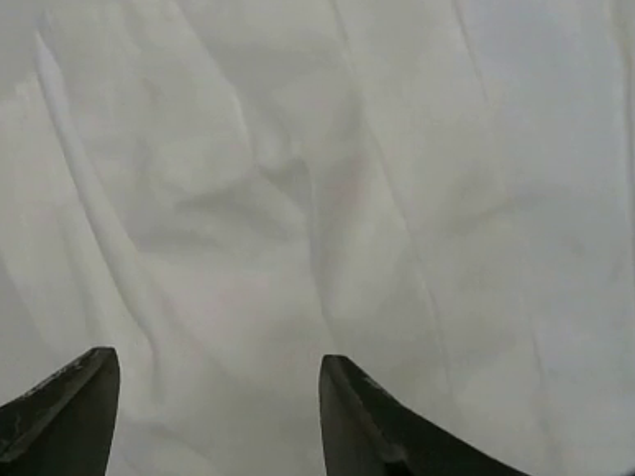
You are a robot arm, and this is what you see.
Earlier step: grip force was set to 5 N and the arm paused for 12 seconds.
which is nearer, the spot @ x=407, y=174 or the spot at pixel x=388, y=424
the spot at pixel x=388, y=424
Camera-to-spot at pixel x=120, y=473 range? Report lengths in metres.
0.347 m
Where along the depth axis is the spot at pixel x=310, y=475, counting from the camera? Report lengths in metres.
0.323 m
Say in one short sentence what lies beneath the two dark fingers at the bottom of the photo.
A wrinkled white cloth lies beneath the two dark fingers.
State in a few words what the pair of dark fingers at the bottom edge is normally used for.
Gripping and picking up objects.
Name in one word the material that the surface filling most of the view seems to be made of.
Fabric
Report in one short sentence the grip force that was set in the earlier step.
The grip force was set to 5 N.
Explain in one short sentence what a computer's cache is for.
A cache keeps often-used data close at hand so it can be reached faster.
